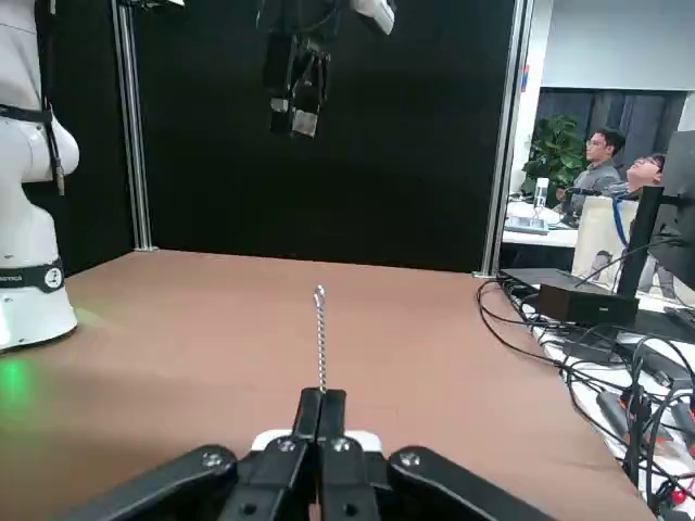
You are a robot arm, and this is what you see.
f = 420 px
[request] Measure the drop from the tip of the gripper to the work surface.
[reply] 29.3 centimeters.
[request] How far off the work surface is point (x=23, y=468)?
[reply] 0.0 centimeters.
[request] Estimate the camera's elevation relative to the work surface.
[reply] 38.8 centimeters.
